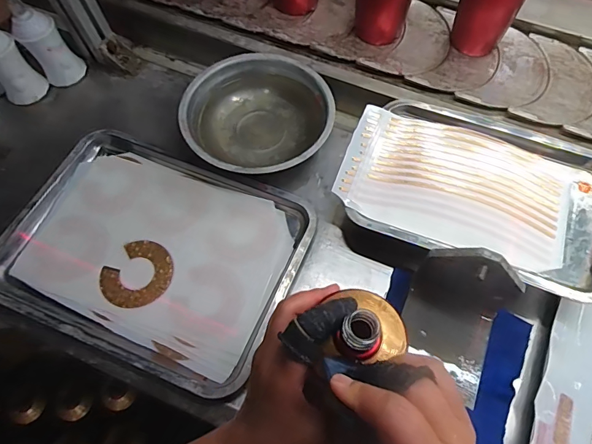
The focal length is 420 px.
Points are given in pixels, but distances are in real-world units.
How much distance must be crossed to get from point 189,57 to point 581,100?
24.16 inches

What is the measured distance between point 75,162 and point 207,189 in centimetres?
18.8

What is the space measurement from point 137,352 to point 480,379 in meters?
0.374

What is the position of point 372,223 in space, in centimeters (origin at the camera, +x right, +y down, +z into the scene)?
(8.8, 0.2, 47.4)

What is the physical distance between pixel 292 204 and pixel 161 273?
183 millimetres

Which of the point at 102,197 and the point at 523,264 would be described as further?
the point at 102,197

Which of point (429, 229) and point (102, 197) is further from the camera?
point (102, 197)

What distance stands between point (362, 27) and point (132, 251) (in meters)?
0.464

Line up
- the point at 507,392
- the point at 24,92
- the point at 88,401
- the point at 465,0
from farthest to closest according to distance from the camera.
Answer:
the point at 88,401 > the point at 24,92 > the point at 465,0 > the point at 507,392

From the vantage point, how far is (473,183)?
1.643 ft

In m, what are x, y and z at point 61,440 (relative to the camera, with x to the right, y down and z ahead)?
(-0.468, 0.436, 0.862)

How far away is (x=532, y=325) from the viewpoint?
469 mm

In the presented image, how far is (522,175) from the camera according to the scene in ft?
1.663

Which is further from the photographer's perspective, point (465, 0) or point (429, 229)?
point (465, 0)

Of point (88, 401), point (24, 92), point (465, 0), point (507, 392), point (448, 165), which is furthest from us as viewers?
point (88, 401)

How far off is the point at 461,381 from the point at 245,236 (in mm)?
301

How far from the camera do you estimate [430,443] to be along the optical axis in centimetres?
21.8

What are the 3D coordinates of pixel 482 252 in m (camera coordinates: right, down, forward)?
(0.175, 0.029, 0.384)

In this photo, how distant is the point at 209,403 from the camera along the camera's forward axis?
0.448 meters

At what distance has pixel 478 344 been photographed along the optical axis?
457mm

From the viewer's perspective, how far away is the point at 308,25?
665 millimetres

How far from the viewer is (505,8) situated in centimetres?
55.5

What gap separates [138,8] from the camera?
25.58 inches
